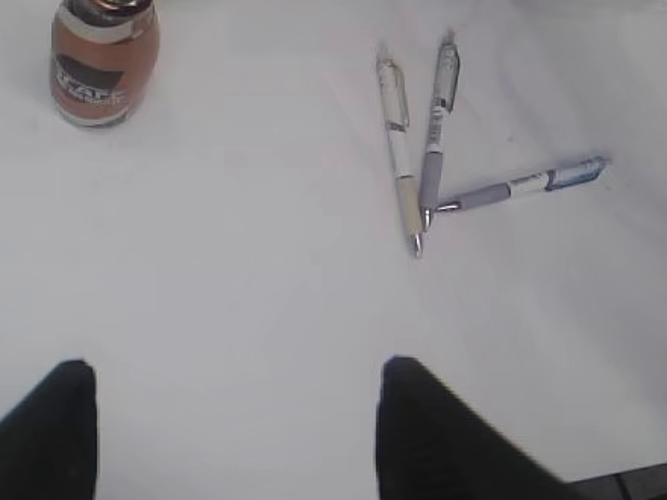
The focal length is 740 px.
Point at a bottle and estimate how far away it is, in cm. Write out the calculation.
Position in the image: (105, 25)
Opposite edges: (57, 16), (157, 19)
Size in pixels = √((157 - 57)² + (19 - 16)²) = 100 px
Actual size ≈ 5.0 cm
Depth = focal length × actual size / size in pixels = 740 × 5.0 / 100 = 37.0 cm
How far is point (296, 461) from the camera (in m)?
0.451
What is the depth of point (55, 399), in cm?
10.2
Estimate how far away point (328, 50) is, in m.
0.514
